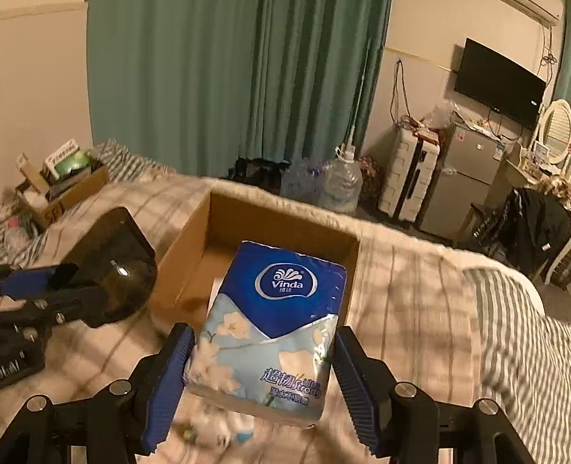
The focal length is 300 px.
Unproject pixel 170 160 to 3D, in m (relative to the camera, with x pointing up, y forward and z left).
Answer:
(0.371, 1.415, 0.578)

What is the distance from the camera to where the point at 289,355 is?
9.5 cm

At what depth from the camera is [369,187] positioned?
2006 mm

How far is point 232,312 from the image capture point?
10.5 centimetres

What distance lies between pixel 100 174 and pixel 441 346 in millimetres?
712

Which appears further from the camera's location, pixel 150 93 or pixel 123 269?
pixel 150 93

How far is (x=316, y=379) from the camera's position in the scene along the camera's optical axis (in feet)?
0.295

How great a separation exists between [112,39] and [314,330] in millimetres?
1135

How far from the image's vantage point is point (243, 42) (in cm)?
177.3

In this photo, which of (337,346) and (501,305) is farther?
(501,305)

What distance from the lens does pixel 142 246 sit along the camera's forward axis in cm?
18.0

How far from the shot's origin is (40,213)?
0.452m

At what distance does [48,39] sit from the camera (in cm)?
47.4

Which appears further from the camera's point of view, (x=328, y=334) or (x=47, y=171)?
(x=47, y=171)

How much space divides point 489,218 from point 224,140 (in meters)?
1.690

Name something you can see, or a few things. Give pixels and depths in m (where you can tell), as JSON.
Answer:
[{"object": "blue tissue pack", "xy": [273, 330], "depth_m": 0.100}, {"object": "box", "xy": [190, 267], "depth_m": 0.409}, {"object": "small fridge", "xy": [458, 184], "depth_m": 1.705}, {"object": "water jug", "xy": [341, 184]}]

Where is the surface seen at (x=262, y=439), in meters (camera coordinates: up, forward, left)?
(-0.228, 0.273, 0.021)

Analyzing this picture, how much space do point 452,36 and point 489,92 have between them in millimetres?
468
